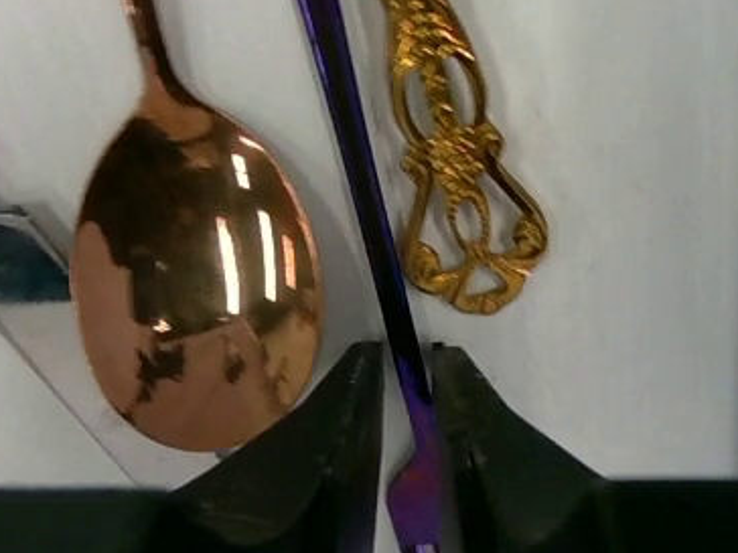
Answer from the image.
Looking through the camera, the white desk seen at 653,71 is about 0.132m away.
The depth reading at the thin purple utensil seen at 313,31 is 0.120m.
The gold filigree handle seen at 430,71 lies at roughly 0.121m from the camera.
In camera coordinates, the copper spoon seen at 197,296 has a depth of 0.126m.
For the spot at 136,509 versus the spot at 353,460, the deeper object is the spot at 353,460.
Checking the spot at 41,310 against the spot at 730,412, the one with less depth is the spot at 41,310.
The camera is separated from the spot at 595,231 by 0.144m.
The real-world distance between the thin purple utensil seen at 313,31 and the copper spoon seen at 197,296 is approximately 0.045m.
